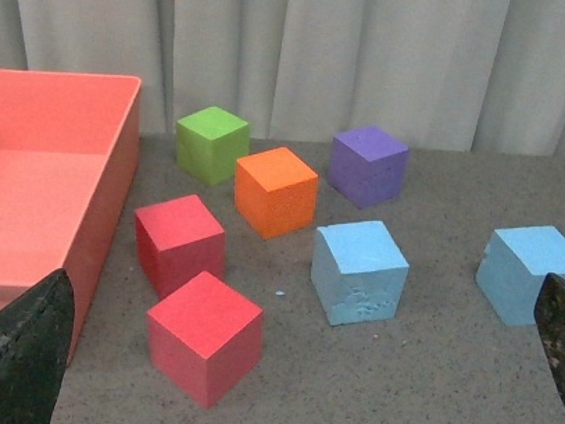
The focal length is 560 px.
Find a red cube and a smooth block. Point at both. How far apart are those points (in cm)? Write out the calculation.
Red cube: at (181, 238), depth: about 45.6 cm
Smooth block: at (204, 331), depth: about 37.5 cm
Difference in the image plane: about 6.2 cm
Depth difference = 45.6 - 37.5 = 8.1 cm
Total distance = sqrt(difference in the image plane^2 + depth difference^2) = sqrt(6.2^2 + 8.1^2) = 10.2 cm
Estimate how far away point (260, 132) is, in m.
0.737
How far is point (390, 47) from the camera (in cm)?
66.1
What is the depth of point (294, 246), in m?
0.546
